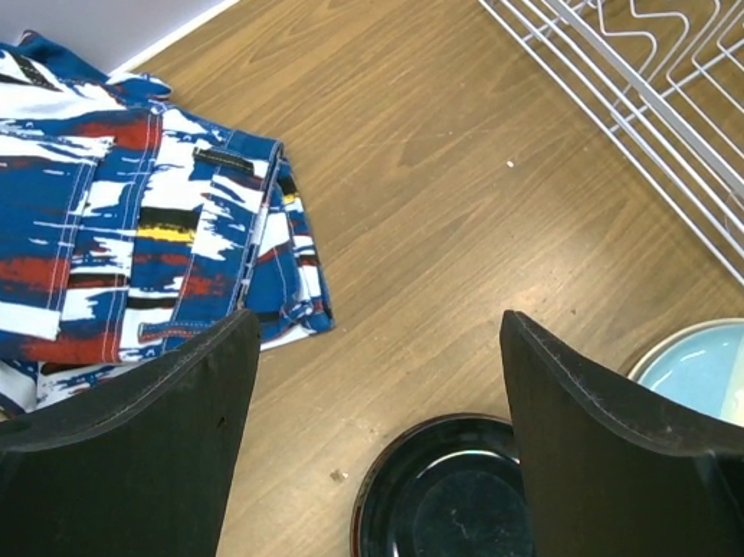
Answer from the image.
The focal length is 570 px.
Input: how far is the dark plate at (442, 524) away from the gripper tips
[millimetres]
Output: 272
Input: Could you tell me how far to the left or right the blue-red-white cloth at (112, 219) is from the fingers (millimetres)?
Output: left: 205
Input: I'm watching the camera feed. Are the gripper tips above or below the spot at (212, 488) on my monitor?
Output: above
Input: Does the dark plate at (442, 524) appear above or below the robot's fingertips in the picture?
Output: below
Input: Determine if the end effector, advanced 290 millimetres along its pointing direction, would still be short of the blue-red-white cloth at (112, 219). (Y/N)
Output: N
